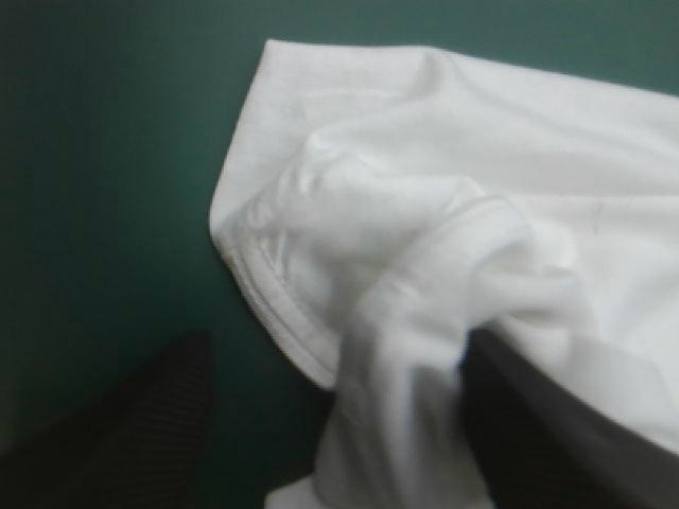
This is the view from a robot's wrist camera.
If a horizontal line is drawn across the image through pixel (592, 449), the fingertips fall above it.
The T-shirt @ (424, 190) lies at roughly 5.0 in from the camera.
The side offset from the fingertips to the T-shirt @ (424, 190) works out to 0.8 in right.
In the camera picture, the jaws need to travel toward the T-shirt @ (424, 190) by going up.
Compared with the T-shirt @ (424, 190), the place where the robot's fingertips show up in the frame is lower.
